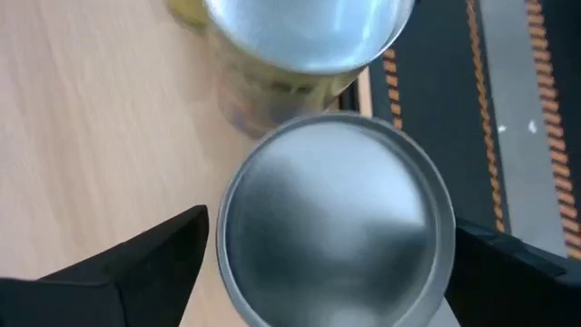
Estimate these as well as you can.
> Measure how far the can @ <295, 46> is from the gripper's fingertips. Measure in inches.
The gap is 2.3 in.
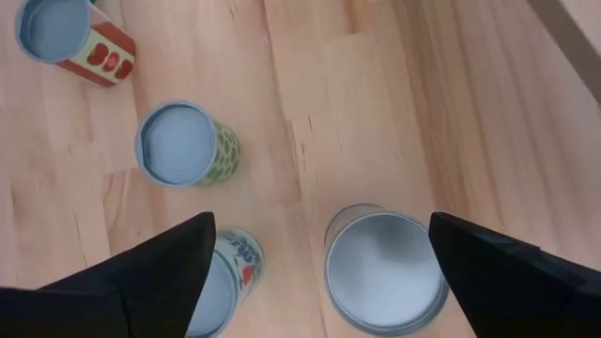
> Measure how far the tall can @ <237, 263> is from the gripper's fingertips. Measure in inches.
The gap is 4.5 in.
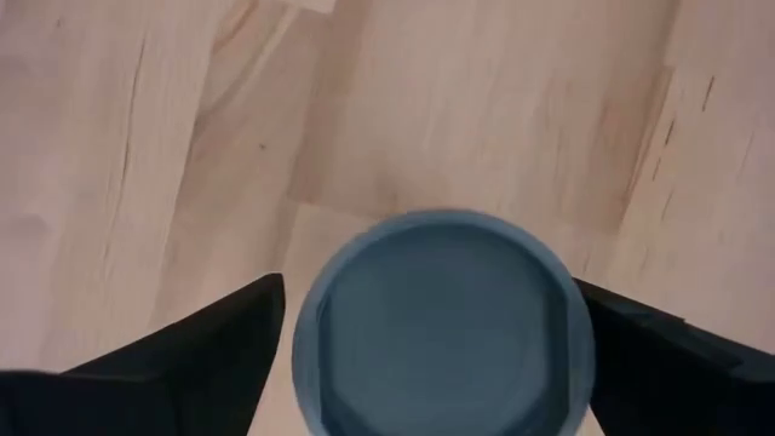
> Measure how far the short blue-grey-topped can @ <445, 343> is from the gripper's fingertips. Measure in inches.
The gap is 0.9 in.
